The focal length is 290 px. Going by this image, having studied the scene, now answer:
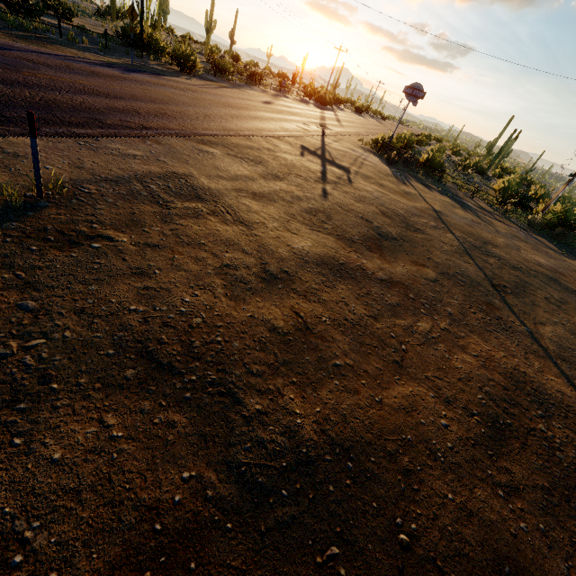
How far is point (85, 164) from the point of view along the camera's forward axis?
17.4ft

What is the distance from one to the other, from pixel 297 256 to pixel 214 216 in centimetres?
177

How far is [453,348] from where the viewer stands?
5168mm

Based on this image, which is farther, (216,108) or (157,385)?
(216,108)

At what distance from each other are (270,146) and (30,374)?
11237 millimetres

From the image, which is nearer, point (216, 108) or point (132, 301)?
point (132, 301)

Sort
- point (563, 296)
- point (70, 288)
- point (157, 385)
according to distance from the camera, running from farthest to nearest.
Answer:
point (563, 296)
point (70, 288)
point (157, 385)

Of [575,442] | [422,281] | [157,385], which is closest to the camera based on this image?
[157,385]

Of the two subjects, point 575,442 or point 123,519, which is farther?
point 575,442

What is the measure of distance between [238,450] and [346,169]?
43.1 ft

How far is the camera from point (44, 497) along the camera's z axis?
74.5 inches

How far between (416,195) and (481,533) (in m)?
13.9

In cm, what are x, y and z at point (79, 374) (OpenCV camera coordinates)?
(-183, 76, 254)

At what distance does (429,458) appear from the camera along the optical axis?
3250 millimetres

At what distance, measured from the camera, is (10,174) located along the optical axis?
14.2ft

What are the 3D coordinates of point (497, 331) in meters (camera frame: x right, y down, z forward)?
(4.55, 0.95, 6.26)

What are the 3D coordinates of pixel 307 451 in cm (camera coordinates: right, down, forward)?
(18, 156, 275)

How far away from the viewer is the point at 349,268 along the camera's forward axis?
600 cm

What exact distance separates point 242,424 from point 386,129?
201 feet

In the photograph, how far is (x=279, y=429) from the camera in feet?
9.16

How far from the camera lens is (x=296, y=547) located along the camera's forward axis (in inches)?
87.0

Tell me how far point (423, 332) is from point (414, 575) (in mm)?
3526

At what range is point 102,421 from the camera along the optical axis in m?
2.33
